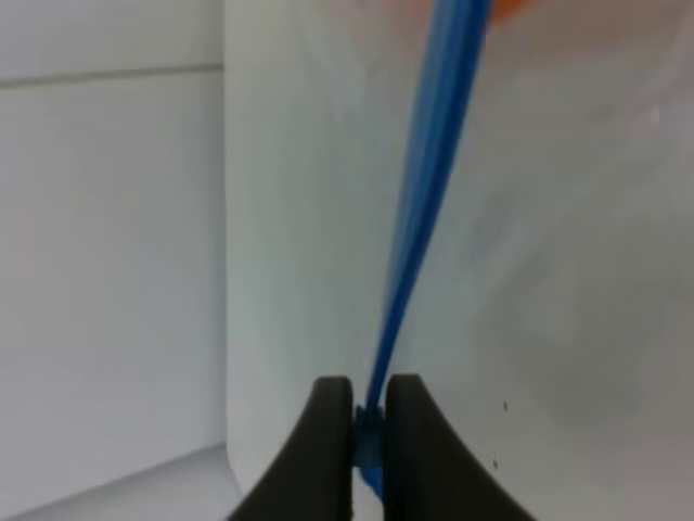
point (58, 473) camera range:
59.5 cm
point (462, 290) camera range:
30.0 cm
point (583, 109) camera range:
22.2 cm
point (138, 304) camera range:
53.9 cm
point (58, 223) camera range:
46.8 cm
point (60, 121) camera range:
43.2 cm
